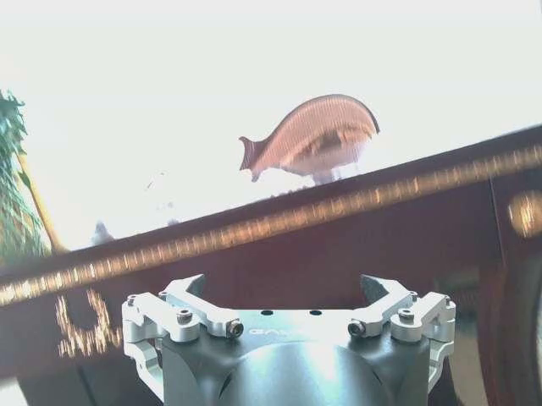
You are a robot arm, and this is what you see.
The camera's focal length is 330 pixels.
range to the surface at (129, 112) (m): 1.66
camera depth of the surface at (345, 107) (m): 1.49
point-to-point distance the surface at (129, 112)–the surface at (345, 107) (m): 1.06
